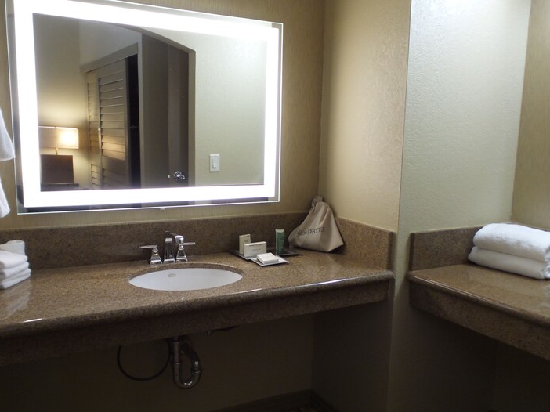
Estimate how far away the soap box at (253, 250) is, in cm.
200.0
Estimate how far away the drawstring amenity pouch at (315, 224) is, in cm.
214.5
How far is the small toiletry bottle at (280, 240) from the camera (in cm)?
207.2
